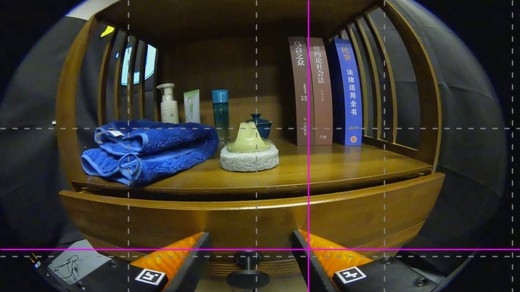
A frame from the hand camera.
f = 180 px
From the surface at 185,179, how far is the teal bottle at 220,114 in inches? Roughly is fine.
10 inches
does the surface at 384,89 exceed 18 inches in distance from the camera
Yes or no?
no
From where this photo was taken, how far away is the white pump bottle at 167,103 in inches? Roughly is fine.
15 inches
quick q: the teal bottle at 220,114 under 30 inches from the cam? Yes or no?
yes
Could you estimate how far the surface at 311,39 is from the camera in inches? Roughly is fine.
12 inches
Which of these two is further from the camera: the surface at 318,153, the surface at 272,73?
the surface at 272,73
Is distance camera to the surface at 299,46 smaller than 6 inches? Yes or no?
no
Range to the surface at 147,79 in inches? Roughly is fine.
16 inches
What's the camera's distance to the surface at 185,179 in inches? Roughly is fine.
7 inches
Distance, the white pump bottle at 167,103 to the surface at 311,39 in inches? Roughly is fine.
14 inches
